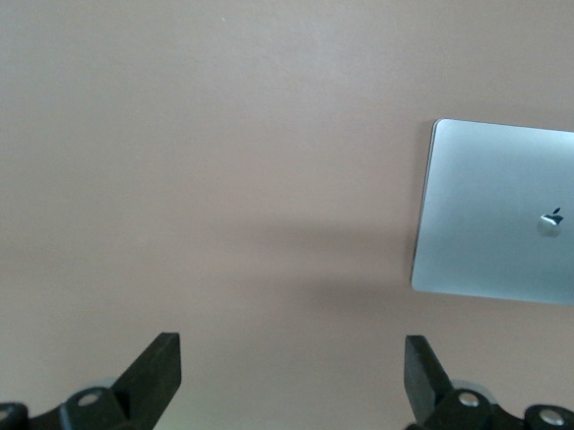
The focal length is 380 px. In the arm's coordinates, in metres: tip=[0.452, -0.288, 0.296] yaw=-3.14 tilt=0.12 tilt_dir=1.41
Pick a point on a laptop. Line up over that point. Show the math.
Laptop: at (526, 214)
Where the gripper would land: (314, 198)
Error right in the image ≈ 0.251 m
Error up in the image ≈ -0.022 m
Image right, in the arm's axes = (cos(yaw), sin(yaw)) = (cos(-3.14), sin(-3.14)) = (-1.000, -0.002)
Image up, in the arm's axes = (-sin(yaw), cos(yaw)) = (0.002, -1.000)
Move = error right × image right + error up × image up = 0.251 × (-1.000, -0.002) + (-0.022) × (0.002, -1.000) = (-0.251, 0.021) m
New position = tip + move = (0.452, -0.288) + (-0.251, 0.021) = (0.201, -0.267) m
Length of the move = √((-0.251)² + 0.021²) = 0.252 m
Lined up already (within 0.02 m)? 0.252 ≥ 0.02, so no
